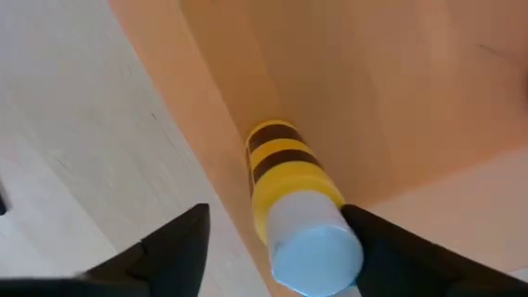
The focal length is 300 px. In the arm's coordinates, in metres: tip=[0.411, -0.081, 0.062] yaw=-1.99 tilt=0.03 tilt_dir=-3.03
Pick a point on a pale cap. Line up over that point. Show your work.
Pale cap: pixel (293, 210)
Spot straight below the gripper: (279, 217)
Error right in the picture ≈ 0.002 m
Error up in the picture ≈ 0.012 m
Picture right, in the arm's axes = (cos(yaw), sin(yaw)) = (cos(-1.99), sin(-1.99)) = (-0.407, -0.913)
Picture up, in the arm's axes = (-sin(yaw), cos(yaw)) = (0.913, -0.407)
Move = error right · picture right + error up · picture up = 0.002 · (-0.407, -0.913) + 0.012 · (0.913, -0.407) = (0.010, -0.007) m
Goal = tip + move = (0.411, -0.081) + (0.010, -0.007) = (0.421, -0.088) m
Length of the move = √(0.010² + (-0.007)²) = 0.012 m
Lined up to begin with (within 0.02 m)? 0.012 < 0.02, so yes
